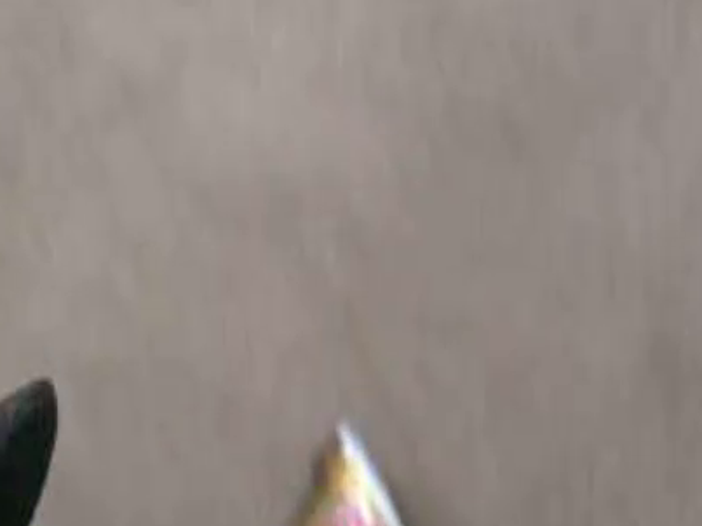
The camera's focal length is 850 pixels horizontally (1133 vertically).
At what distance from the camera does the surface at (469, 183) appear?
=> 17.0 inches
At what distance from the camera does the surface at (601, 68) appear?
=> 18.6 inches
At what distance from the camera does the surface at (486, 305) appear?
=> 15.5 inches
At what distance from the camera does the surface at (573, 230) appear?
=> 16.4 inches
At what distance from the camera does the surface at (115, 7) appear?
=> 19.5 inches
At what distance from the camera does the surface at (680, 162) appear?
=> 17.3 inches
